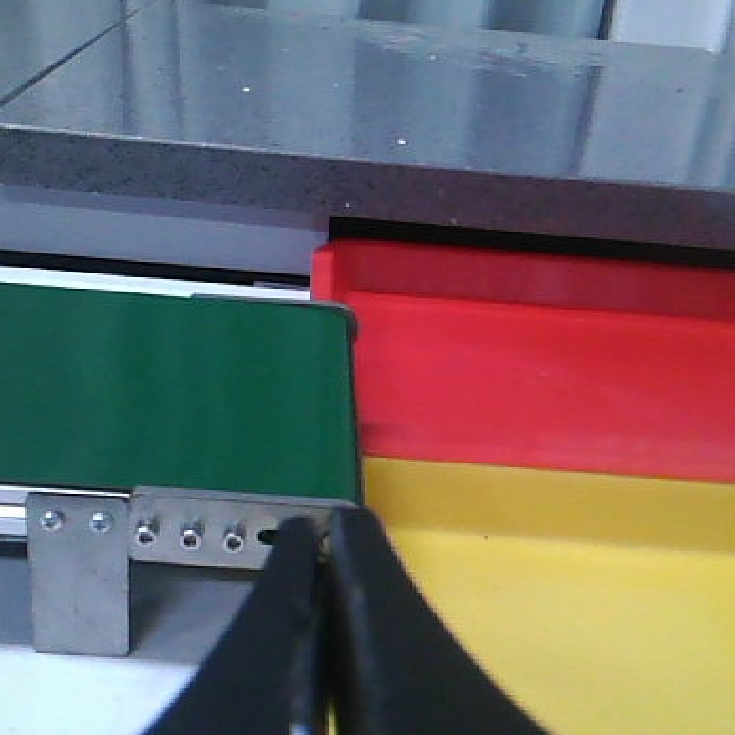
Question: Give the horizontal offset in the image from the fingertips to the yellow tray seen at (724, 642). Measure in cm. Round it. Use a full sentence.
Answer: I need to move sideways to line up with the yellow tray, and the move is 15 cm to the right.

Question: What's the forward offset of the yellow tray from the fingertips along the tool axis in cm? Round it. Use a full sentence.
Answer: To be level with the yellow tray, the gripper must still advance 20 cm.

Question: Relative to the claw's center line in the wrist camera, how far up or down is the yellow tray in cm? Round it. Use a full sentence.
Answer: The TCP, moving up or down in the tool frame to center on the yellow tray, needs to go 17 cm down.

